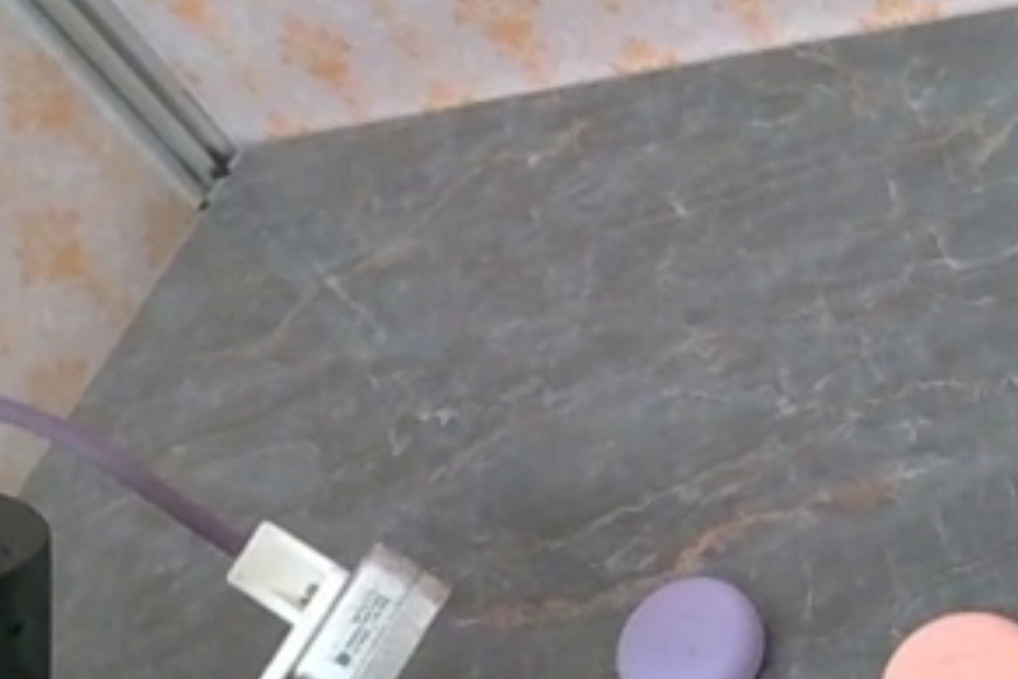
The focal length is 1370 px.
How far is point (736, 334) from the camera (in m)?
0.536
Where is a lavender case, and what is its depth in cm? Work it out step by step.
Location: (694, 645)
Endpoints: (617, 651), (767, 651)
Apparent size = 767 - 617 = 150 px
Actual size ≈ 5.0 cm
Distance from the camera = focal length × actual size / apparent size = 1370 × 5.0 / 150 = 45.7 cm
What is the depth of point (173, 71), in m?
0.884
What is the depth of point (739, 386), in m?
0.518
